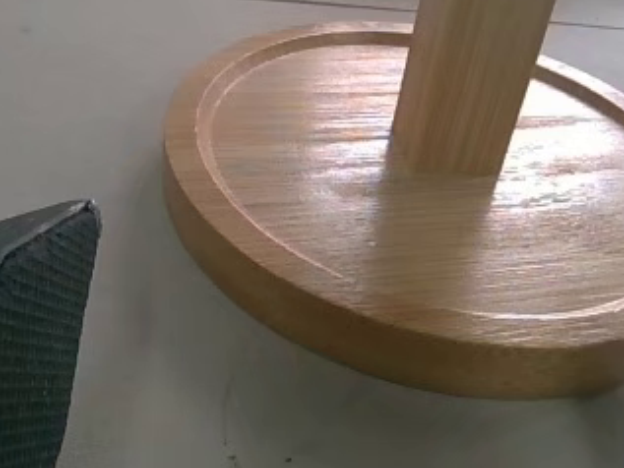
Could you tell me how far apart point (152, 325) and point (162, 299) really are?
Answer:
7 mm
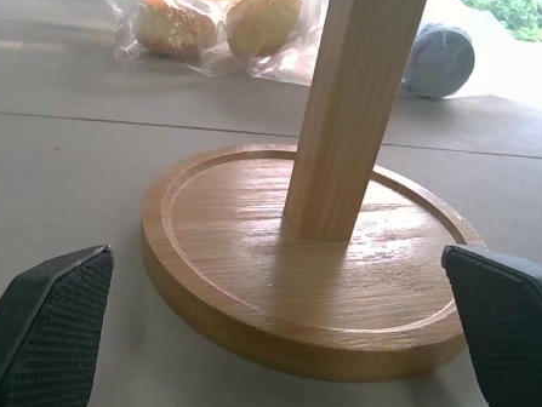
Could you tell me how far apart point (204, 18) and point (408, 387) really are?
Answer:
298 mm
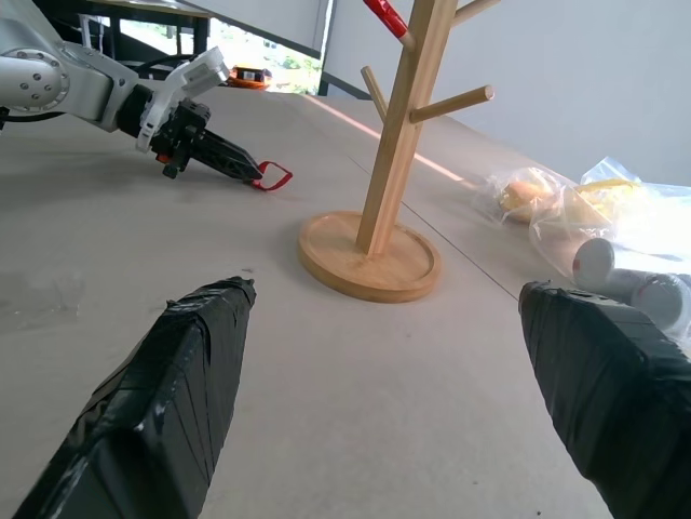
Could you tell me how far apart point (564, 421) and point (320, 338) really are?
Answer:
197 mm
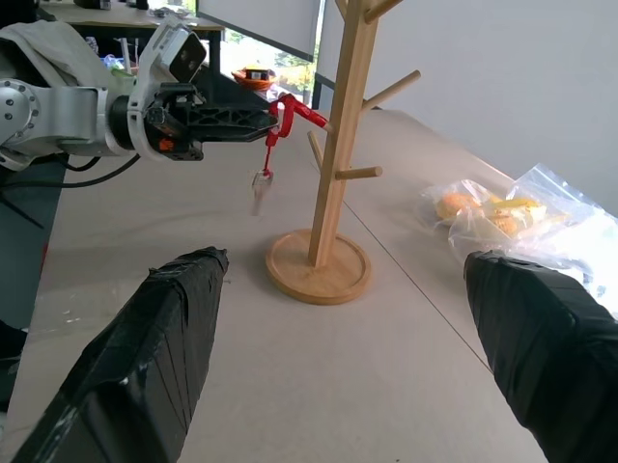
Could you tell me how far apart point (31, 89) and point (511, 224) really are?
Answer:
511 mm
